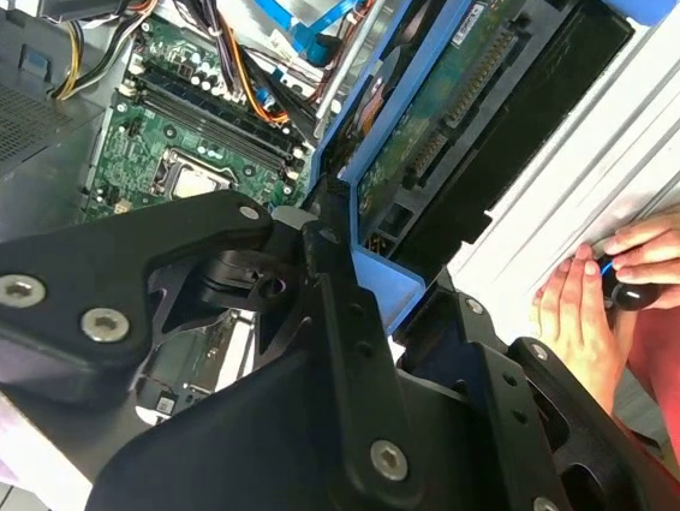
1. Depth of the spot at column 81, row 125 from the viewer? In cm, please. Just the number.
38.2
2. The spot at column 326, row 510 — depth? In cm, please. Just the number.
6.4
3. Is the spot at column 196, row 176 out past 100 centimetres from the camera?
No.
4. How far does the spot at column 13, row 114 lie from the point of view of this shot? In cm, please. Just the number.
34.7
